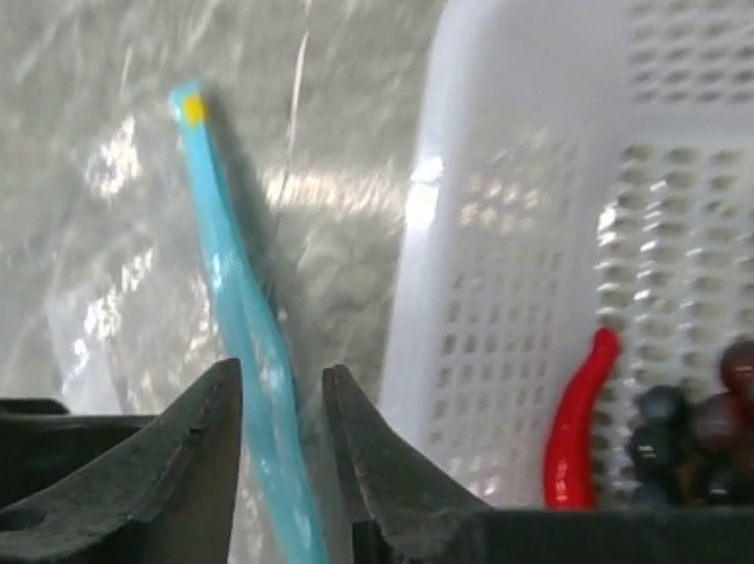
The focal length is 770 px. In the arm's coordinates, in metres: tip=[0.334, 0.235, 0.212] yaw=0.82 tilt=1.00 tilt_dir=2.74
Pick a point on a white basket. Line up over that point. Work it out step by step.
White basket: at (666, 75)
Spot straight below the gripper: (451, 357)
Gap right in the picture ≈ 0.058 m
Gap up in the picture ≈ 0.096 m
Picture right, in the arm's axes = (cos(yaw), sin(yaw)) = (cos(0.82), sin(0.82)) = (0.682, 0.731)
Picture up, in the arm's axes = (-sin(yaw), cos(yaw)) = (-0.731, 0.682)
Move = gap right * picture right + gap up * picture up = 0.058 * (0.682, 0.731) + 0.096 * (-0.731, 0.682) = (-0.031, 0.108) m
Target = tip + move = (0.334, 0.235) + (-0.031, 0.108) = (0.303, 0.343) m
Length of the move = sqrt((-0.031)^2 + 0.108^2) = 0.112 m
Lined up already (within 0.02 m)? 0.112 >= 0.02, so no
